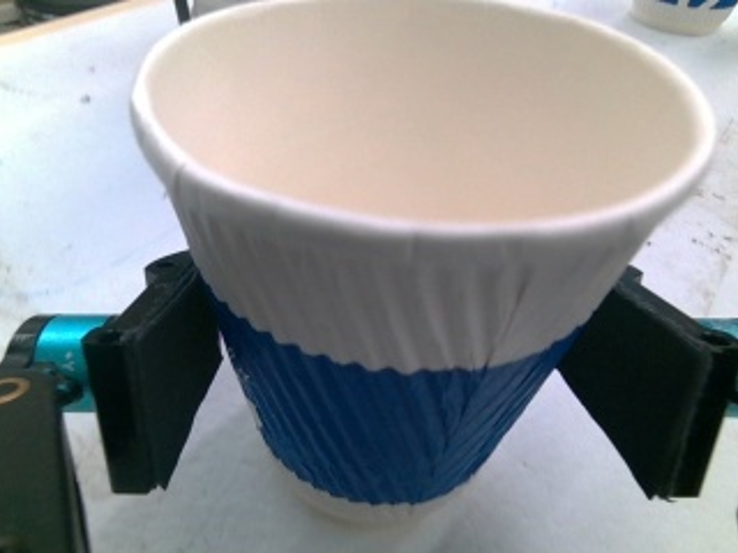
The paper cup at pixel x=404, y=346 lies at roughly 57 mm from the camera.
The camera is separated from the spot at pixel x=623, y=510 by 123 mm.
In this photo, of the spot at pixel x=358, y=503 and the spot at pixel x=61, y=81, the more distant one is the spot at pixel x=61, y=81.
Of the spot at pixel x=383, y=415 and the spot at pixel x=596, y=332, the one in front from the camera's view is the spot at pixel x=383, y=415.
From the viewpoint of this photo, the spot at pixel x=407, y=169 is 101 mm away.
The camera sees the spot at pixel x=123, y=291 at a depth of 159 mm.
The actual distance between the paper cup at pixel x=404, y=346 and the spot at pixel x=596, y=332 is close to 47 mm.
